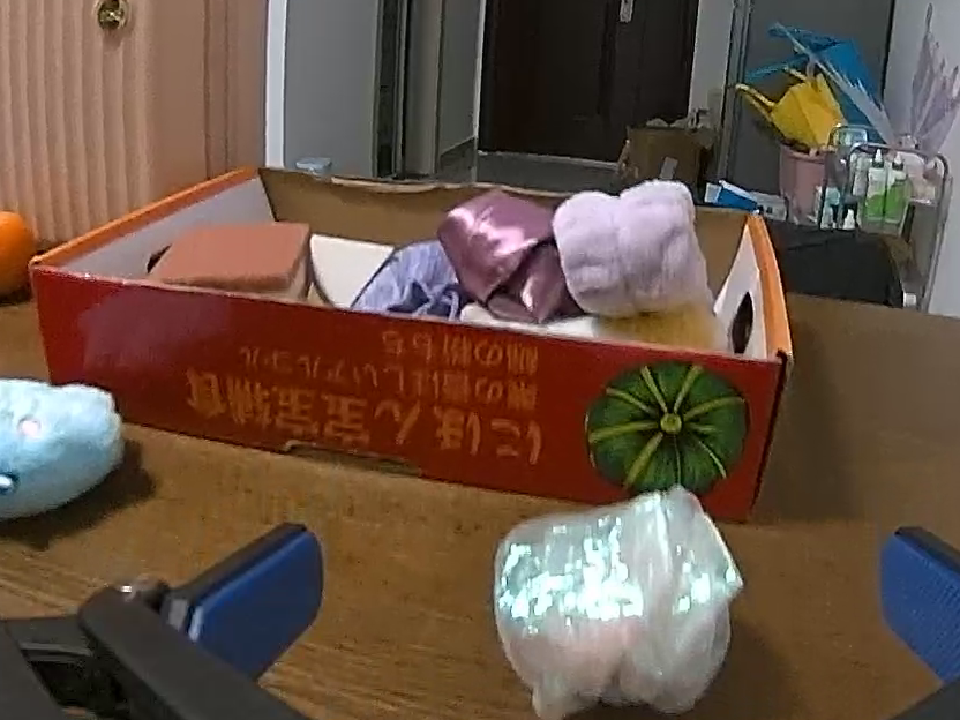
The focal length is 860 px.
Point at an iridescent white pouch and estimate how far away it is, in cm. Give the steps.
Location: (615, 601)
Opposite edges: (500, 641), (743, 582)
Size in pixels = sqrt((743 - 500)^2 + (641 - 582)^2) = 250 px
Actual size ≈ 6.3 cm
Distance from the camera = focal length * actual size / size in pixels = 860 * 6.3 / 250 = 21.7 cm
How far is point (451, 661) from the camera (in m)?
0.239
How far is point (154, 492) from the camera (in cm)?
29.6
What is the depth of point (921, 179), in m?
1.849
